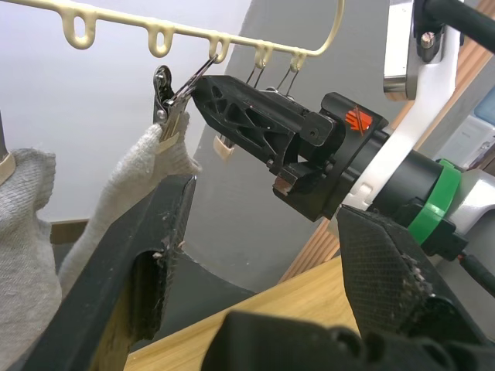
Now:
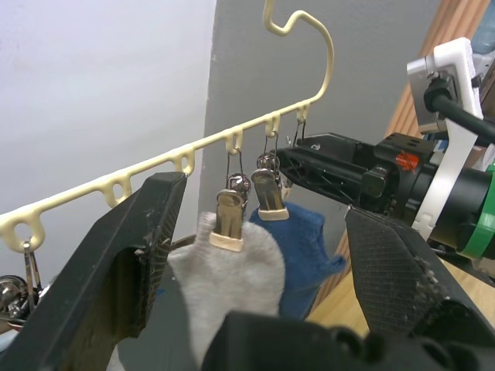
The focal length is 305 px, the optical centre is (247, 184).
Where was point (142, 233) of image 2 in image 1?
on the gripper
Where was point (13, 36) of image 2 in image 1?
out of view
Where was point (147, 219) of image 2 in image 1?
on the gripper
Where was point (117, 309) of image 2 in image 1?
on the gripper
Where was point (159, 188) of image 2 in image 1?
on the gripper
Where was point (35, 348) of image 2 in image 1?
on the gripper
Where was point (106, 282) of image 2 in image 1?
on the gripper
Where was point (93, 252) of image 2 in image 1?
on the gripper
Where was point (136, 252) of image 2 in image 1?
on the gripper
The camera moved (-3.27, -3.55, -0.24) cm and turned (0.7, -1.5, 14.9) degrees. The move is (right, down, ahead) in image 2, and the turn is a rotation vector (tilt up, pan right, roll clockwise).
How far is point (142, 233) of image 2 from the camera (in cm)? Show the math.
In image 1: it moves with the camera, so can't triangulate
Estimated depth ≈ 6.6 cm
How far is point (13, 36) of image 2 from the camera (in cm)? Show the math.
In image 1: out of view, so can't triangulate
Estimated depth ≈ 63.7 cm
